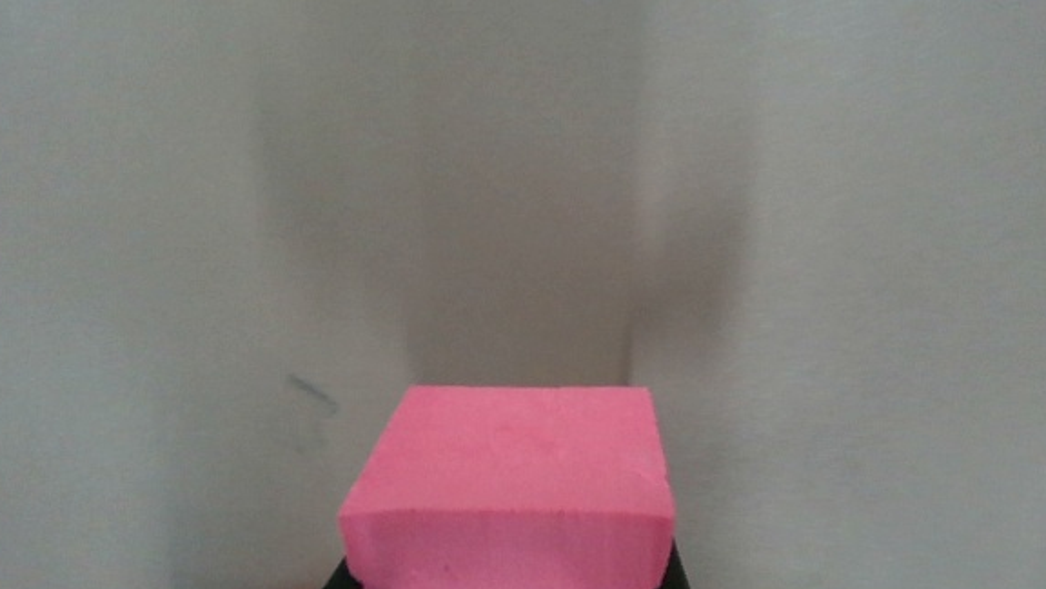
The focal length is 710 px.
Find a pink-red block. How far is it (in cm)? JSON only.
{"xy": [507, 517], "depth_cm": 12.4}
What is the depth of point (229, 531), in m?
0.249
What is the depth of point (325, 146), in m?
0.219
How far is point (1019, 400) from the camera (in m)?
0.202
